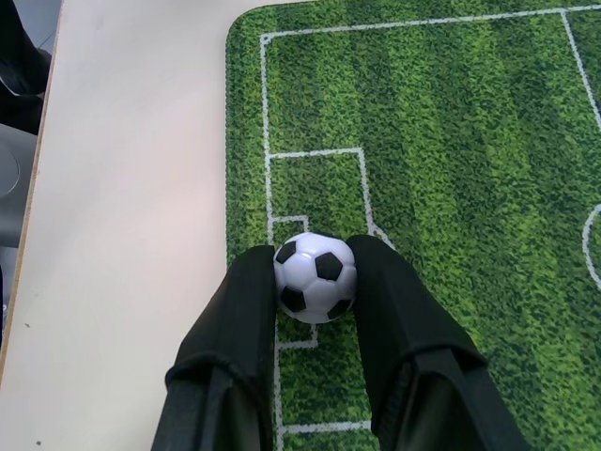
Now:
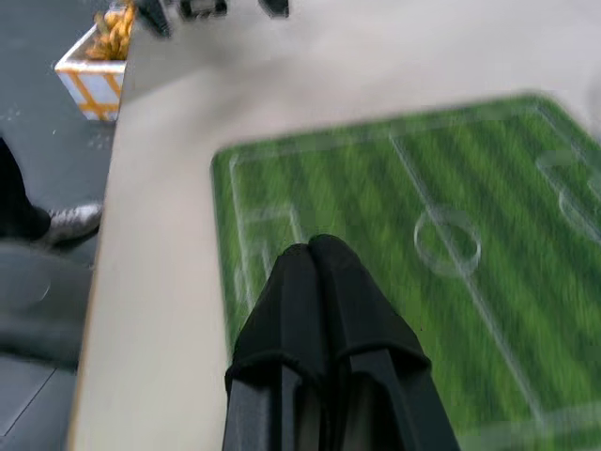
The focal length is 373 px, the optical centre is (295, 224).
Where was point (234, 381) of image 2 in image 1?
on the gripper
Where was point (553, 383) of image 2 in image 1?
out of view
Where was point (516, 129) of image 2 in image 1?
out of view
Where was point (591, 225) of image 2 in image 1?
out of view
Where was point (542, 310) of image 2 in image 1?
out of view
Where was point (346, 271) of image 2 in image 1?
on the gripper
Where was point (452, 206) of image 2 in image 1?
out of view
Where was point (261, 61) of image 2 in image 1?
out of view
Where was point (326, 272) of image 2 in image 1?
on the gripper
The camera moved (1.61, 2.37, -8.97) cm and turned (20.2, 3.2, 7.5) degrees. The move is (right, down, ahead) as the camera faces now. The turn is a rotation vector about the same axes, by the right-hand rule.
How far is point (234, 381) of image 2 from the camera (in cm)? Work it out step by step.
Match in image 1: it moves with the camera, so can't triangulate
Depth by eye ~ 6.0 cm
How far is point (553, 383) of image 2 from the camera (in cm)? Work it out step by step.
Match in image 1: out of view, so can't triangulate
Depth by eye ~ 14.8 cm
